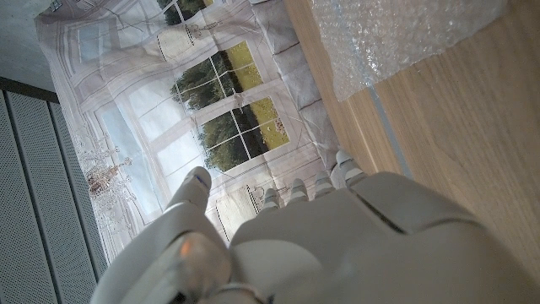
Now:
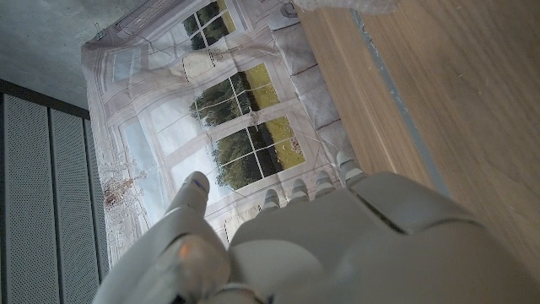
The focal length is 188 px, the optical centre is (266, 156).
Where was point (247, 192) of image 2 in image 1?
[235, 173]
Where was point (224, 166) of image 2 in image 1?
[211, 150]
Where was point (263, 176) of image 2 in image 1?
[250, 158]
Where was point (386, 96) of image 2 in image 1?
[360, 82]
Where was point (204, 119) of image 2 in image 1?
[187, 102]
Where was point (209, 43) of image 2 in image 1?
[185, 18]
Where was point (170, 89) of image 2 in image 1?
[146, 70]
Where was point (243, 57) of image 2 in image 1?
[223, 35]
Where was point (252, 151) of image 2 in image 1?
[238, 133]
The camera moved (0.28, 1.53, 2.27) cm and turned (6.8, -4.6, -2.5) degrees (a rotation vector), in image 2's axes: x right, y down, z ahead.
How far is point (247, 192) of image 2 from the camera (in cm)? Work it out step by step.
Match in image 1: (235, 173)
Lens distortion: small
Corrected for the turn = (235, 173) rotated by (-6.8, 4.6, 2.5) degrees = (249, 194)
Disparity in x = 249 − 247 = 2 px, too small to triangulate
Depth by eye ≈ 49.9 cm
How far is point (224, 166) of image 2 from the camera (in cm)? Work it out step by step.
Match in image 1: (211, 150)
Lens distortion: small
Corrected for the turn = (211, 150) rotated by (-6.8, 4.6, 2.5) degrees = (227, 170)
Disparity in y = 170 − 166 = 4 px, too small to triangulate
Depth by eye ≈ 52.8 cm
